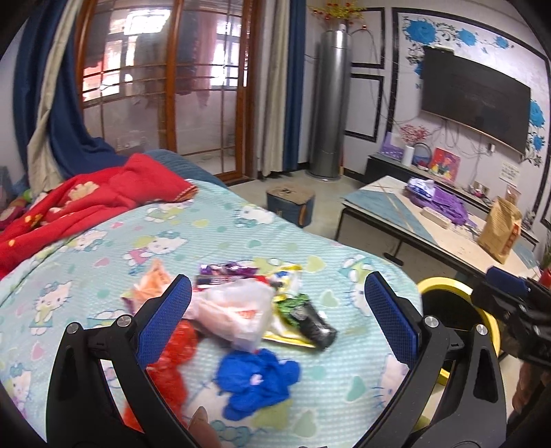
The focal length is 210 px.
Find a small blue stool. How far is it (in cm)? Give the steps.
Position in the image: (291, 203)
Endpoints: (266, 200), (313, 208)
Size in the image = sqrt((313 - 266)^2 + (208 - 200)^2) = 48 px
Actual size: about 32.0 cm
Distance = focal length * actual size / size in the image = 210 * 32.0 / 48 = 140.0 cm
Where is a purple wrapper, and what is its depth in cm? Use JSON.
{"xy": [224, 271], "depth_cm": 27.2}
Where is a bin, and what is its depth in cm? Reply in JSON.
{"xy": [444, 286], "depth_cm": 35.5}
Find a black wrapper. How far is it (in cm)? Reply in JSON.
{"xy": [315, 322], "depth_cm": 19.7}
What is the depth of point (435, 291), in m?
0.36
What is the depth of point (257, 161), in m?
2.16
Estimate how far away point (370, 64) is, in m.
1.75
